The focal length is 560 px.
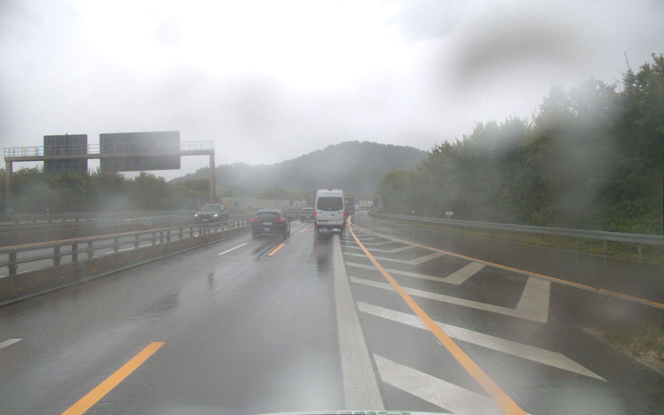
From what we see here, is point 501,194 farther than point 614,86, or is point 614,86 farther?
point 501,194

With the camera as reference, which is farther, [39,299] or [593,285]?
[593,285]

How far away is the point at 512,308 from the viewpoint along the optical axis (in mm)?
8806

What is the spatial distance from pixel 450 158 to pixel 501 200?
11888 millimetres

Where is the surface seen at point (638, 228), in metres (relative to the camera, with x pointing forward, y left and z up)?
(23.65, -12.75, -0.96)

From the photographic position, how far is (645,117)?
84.9 feet

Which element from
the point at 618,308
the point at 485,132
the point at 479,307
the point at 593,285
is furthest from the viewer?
the point at 485,132

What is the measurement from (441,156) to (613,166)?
28.8 m

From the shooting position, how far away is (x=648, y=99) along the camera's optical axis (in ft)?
75.7

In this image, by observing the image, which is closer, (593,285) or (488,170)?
(593,285)

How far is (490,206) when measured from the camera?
40971 millimetres

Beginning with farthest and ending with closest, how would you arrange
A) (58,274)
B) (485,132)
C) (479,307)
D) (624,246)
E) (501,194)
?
(485,132)
(501,194)
(624,246)
(58,274)
(479,307)

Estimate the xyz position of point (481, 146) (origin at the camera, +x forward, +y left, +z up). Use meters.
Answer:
(43.37, -11.16, 4.30)

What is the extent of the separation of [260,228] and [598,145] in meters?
18.0

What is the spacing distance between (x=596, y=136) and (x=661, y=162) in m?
4.26

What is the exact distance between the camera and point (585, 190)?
1163 inches

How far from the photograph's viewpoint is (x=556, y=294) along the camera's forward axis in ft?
34.2

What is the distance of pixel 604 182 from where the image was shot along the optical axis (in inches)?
1054

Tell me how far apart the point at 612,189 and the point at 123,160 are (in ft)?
175

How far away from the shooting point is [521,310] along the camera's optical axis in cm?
866

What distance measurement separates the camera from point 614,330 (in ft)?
23.3

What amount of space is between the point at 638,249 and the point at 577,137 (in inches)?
352

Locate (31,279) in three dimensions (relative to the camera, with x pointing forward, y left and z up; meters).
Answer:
(9.58, 5.24, -1.24)
